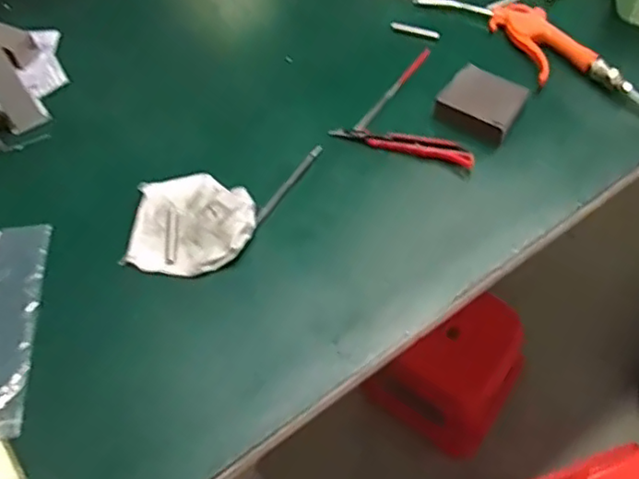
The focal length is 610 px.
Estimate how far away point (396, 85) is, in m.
0.69
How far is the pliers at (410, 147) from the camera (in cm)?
63.6
